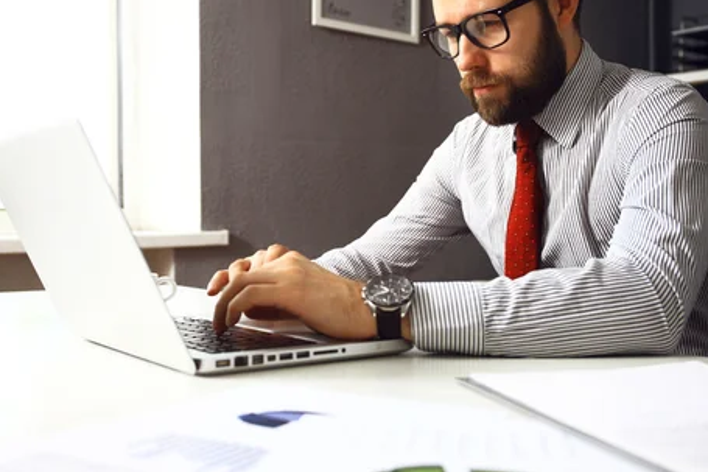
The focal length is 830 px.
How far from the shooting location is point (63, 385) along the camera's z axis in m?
0.73

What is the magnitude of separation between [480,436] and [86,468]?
9.6 inches

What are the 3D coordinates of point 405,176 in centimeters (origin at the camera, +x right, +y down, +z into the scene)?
(17, -20, 273)

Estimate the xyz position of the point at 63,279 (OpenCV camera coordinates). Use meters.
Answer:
(-0.32, 0.05, 0.93)

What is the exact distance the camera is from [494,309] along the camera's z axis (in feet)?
2.89

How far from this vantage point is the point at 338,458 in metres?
0.49

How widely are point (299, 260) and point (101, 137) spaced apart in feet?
5.28

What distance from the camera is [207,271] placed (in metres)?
2.29

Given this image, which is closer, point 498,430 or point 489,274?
point 498,430

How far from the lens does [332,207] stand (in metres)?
2.54

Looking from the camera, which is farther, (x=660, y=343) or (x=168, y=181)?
(x=168, y=181)

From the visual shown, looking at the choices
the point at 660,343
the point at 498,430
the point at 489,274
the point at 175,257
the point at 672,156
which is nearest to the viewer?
the point at 498,430

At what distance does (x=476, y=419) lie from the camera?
0.59 m

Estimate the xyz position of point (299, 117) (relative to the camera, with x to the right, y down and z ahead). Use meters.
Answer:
(-0.16, -0.35, 2.46)

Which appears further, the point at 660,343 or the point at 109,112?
the point at 109,112

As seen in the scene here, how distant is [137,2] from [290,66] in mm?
471

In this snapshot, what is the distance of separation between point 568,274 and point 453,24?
22.1 inches

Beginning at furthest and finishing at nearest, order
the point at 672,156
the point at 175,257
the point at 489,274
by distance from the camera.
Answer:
the point at 489,274
the point at 175,257
the point at 672,156

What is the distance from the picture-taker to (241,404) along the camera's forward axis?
0.63 metres

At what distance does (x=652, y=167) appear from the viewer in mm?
1111

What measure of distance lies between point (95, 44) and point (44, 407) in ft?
6.23

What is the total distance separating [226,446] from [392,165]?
2.21 m

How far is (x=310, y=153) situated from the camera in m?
2.49
